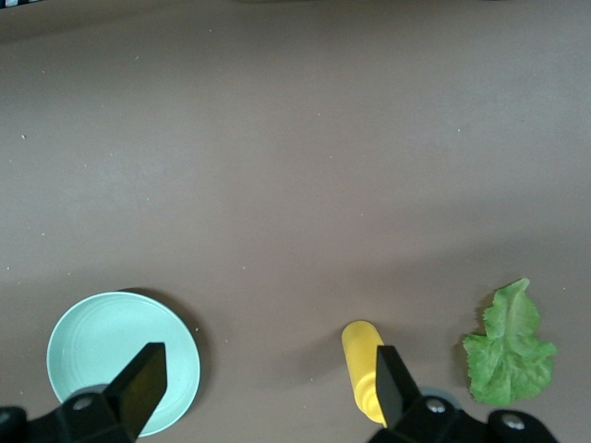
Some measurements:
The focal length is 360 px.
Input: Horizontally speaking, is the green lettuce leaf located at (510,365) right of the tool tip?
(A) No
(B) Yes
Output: B
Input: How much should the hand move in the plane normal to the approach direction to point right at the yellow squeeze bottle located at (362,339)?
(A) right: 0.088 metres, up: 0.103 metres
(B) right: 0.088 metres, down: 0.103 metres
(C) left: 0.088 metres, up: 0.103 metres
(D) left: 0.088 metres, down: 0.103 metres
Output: B
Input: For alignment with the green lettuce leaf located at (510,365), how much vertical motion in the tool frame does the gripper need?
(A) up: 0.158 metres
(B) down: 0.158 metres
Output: B
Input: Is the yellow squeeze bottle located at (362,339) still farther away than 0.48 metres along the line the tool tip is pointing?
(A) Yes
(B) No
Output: B
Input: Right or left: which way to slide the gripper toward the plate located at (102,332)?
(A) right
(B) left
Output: B
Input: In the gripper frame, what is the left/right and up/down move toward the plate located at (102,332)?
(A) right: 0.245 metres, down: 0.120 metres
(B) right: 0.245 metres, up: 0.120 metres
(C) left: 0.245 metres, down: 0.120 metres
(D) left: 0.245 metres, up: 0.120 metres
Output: C
